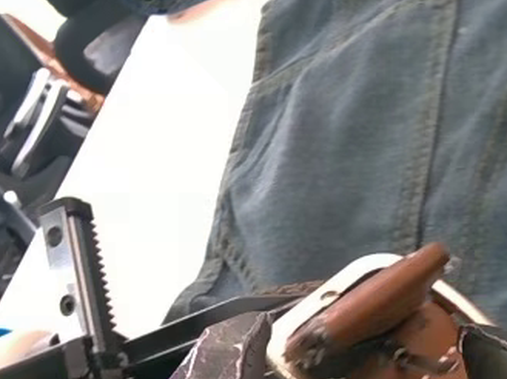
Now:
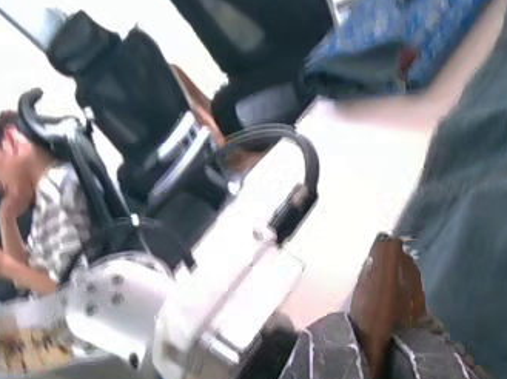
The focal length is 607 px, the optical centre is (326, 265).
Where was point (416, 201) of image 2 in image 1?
[251, 102]
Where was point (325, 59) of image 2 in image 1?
out of view
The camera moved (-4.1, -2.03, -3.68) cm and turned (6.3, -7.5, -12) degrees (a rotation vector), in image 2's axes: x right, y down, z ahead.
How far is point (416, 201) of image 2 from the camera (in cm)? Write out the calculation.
Match in image 1: (251, 102)
Lens distortion: small
Corrected for the turn = (251, 102) rotated by (-6.3, 7.5, 12) degrees = (359, 168)
Disparity in x = 359 − 416 = -57 px
Pixels from centre = 359 − 326 = 33 px
Depth = (focal length × move right − pixels from centre × move ahead) ÷ disparity = (607 × (-4.1) − 33 × (-3.68)) ÷ (-57) = (-2488.7 − (-121.44)) ÷ (-57) = -2367.26 ÷ (-57) = 41.5 cm
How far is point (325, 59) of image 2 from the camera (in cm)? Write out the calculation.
Match in image 1: out of view, so can't triangulate
Estimated depth ≈ 63.1 cm
